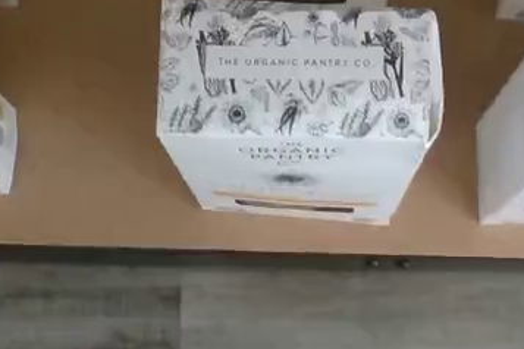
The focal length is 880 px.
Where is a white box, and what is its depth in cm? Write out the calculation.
Position in the image: (298, 112)
Endpoints: (158, 103), (441, 119)
Span in pixels = √((441 - 158)² + (119 - 103)²) = 283 px
Physical span ≈ 12.3 cm
Distance from the camera = focal length · physical span / span in pixels = 880 · 12.3 / 283 = 38.2 cm
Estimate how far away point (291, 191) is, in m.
0.474
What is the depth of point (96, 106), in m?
0.576
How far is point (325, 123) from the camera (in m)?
0.381
